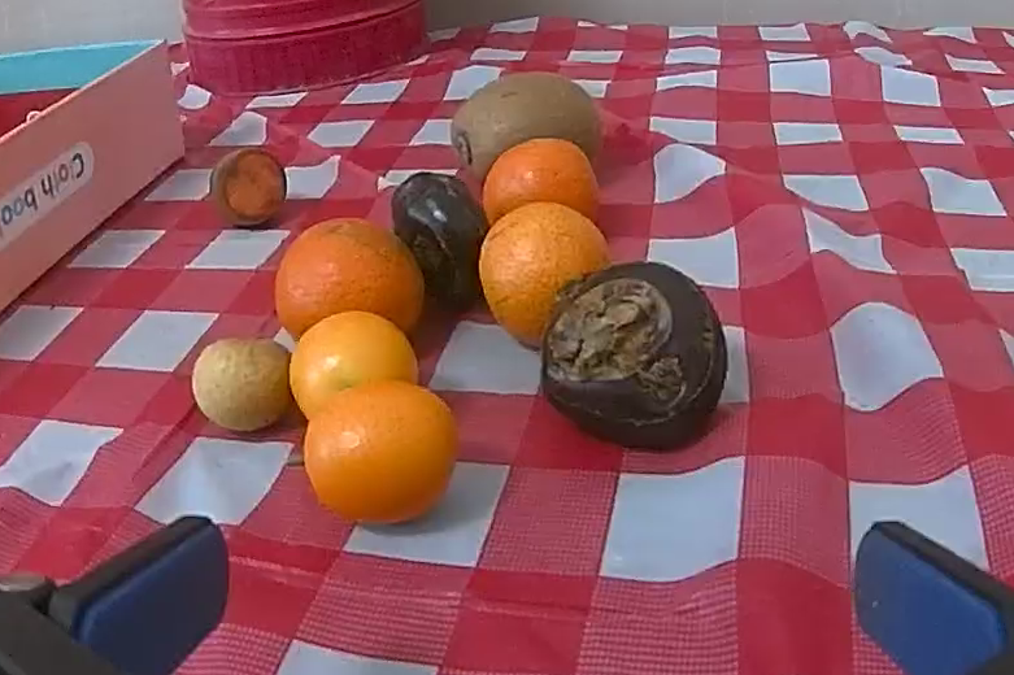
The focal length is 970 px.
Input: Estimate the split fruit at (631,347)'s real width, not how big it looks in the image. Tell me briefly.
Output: 4.3 cm wide.
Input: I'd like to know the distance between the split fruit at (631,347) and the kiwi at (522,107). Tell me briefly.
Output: Around 15.7 cm.
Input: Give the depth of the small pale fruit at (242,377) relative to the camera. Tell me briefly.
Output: Roughly 23.5 cm.
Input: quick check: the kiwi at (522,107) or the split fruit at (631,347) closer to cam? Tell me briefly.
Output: The split fruit is in front.
